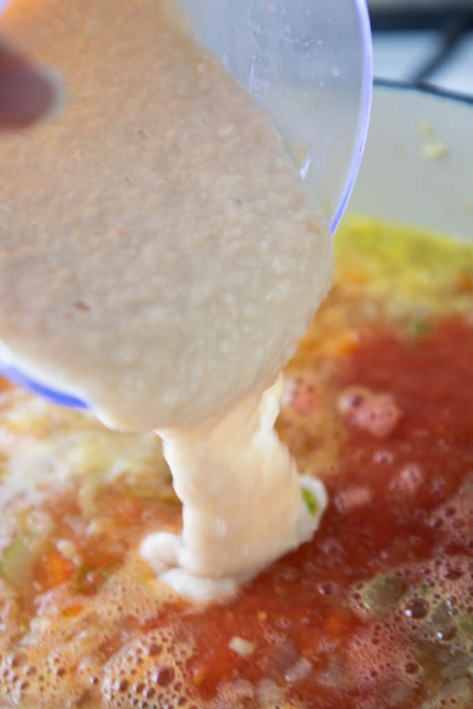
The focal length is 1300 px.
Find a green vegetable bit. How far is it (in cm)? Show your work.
Pixel: (382, 593)
Edges: (363, 606), (402, 580)
Size in pixels = √((402 - 363)² + (606 - 580)²) = 47 px
Actual size ≈ 1.1 cm
Depth = focal length × actual size / size in pixels = 1300 × 1.1 / 47 = 30.4 cm
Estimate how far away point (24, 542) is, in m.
0.322
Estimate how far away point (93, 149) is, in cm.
27.7
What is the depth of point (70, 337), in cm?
25.5
